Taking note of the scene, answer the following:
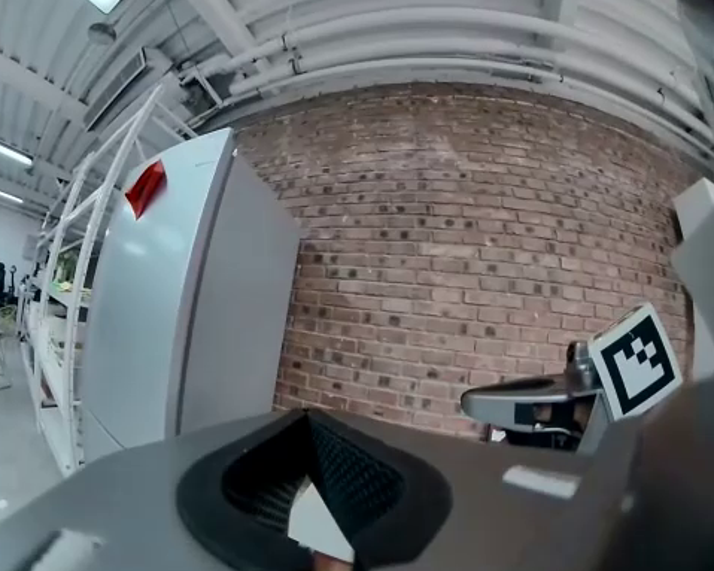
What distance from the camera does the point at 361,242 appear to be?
38.37 inches

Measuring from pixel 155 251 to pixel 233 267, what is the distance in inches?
7.71

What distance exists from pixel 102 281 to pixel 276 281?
583mm

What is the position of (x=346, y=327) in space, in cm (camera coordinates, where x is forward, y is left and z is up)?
(90.2, 4.0, -16.9)

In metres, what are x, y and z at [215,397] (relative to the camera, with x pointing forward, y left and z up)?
(0.466, 0.358, -0.293)

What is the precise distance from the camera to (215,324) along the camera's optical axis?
465mm

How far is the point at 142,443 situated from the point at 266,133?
1.701 meters

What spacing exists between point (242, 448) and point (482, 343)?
36.28 inches

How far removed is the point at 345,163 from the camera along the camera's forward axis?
1.089 m

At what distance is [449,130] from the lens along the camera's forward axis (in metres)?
1.038

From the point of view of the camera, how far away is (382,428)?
0.279 feet

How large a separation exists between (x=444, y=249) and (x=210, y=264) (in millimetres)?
834

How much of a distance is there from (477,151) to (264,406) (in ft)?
4.833

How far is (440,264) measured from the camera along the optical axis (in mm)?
901

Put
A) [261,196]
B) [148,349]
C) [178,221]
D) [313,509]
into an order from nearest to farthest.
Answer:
[313,509], [148,349], [178,221], [261,196]

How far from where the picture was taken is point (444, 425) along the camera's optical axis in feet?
2.485

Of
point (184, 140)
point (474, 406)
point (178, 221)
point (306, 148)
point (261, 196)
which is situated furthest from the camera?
point (306, 148)

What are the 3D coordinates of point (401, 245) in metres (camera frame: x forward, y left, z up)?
(0.944, -0.187, 0.167)

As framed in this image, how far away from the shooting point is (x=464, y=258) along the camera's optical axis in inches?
35.07

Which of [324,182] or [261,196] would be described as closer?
[261,196]

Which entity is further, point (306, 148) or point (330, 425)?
point (306, 148)

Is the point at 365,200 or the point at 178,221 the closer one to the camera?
the point at 178,221

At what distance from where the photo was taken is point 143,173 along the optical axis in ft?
1.392
